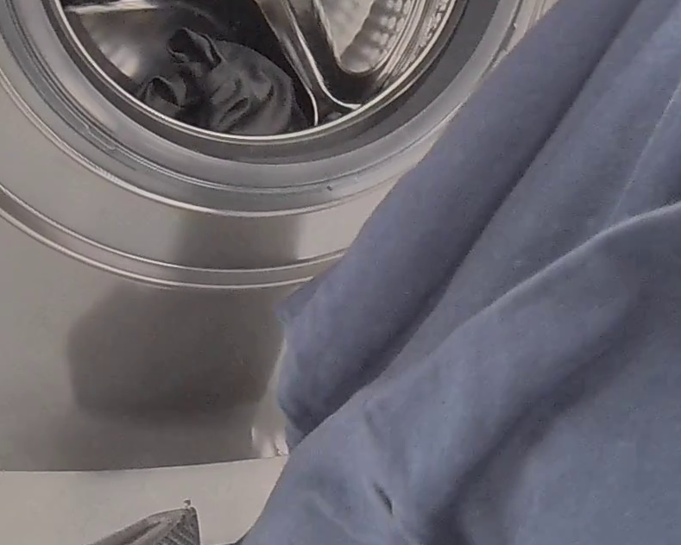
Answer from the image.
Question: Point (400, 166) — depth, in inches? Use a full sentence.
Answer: In camera coordinates, point (400, 166) has a depth of 12.4 inches.

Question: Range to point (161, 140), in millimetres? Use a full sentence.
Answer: Point (161, 140) appears at a camera distance of 287 millimetres.

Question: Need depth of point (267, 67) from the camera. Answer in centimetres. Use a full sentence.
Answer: Point (267, 67) sits 38.0 centimetres from the camera.

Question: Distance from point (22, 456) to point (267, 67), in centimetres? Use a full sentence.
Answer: The 3D distance between point (267, 67) and point (22, 456) comes to 40.7 centimetres.

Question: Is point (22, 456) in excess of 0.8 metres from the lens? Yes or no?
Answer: No.

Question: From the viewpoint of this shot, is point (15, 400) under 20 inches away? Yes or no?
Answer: Yes.

